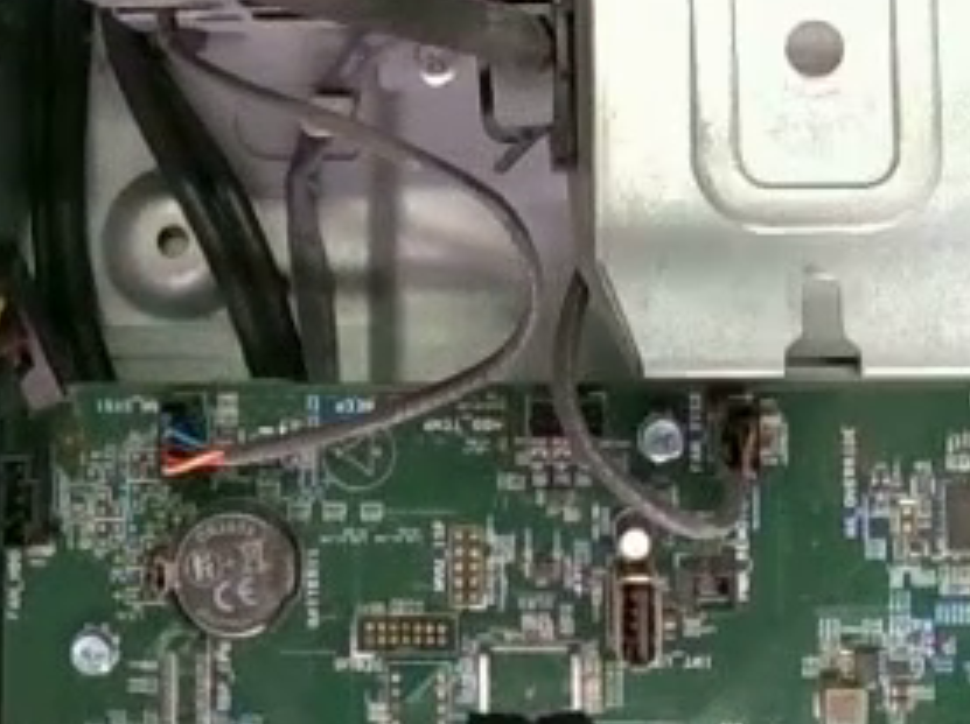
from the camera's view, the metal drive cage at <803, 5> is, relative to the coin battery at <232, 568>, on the right.
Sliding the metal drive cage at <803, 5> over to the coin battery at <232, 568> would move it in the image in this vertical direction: down.
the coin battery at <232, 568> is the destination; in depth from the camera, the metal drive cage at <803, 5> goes farther
